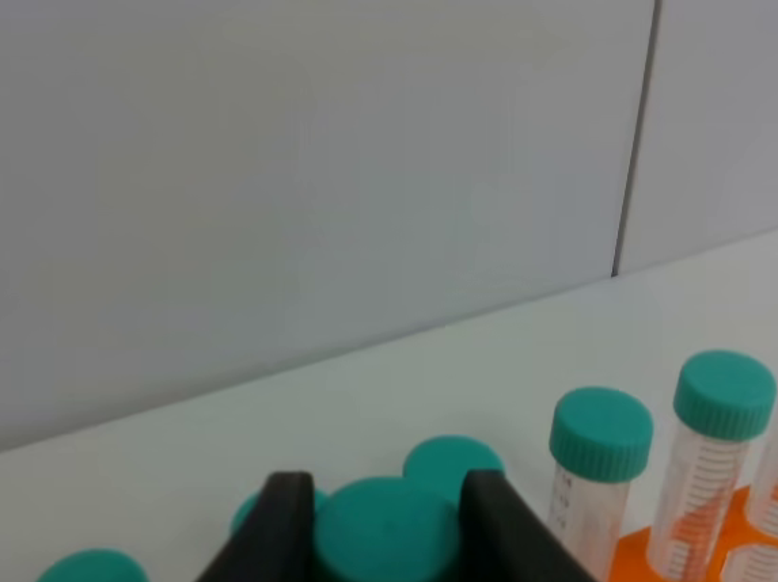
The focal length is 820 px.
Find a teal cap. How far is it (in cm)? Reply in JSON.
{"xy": [387, 536], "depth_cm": 10.7}
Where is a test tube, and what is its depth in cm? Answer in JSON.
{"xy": [600, 426], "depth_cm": 18.0}
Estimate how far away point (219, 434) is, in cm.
34.9
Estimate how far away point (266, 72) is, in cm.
32.0
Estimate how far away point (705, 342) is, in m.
0.41
